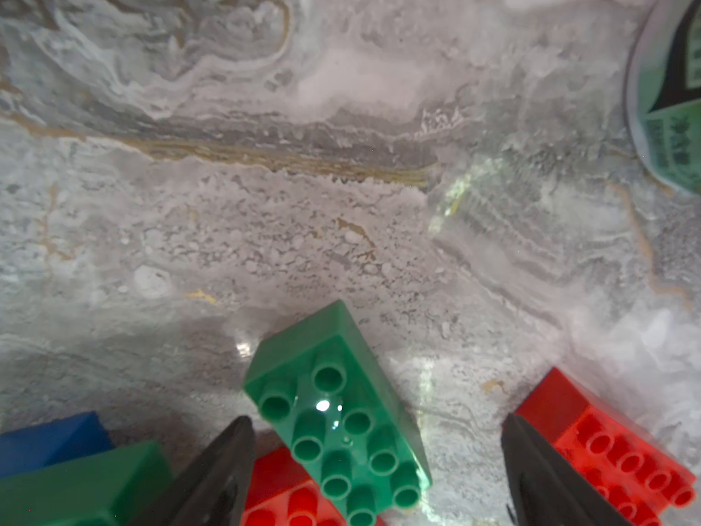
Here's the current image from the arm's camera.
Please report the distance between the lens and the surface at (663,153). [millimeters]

80 mm or so.

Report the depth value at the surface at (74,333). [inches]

That's 4.1 in.

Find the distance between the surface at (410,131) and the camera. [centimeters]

Approximately 8.7 cm.

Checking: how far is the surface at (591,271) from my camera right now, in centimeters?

That's 10.1 cm.

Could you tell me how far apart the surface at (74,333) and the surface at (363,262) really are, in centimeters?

approx 9.1 cm

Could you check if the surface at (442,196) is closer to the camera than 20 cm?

Yes.

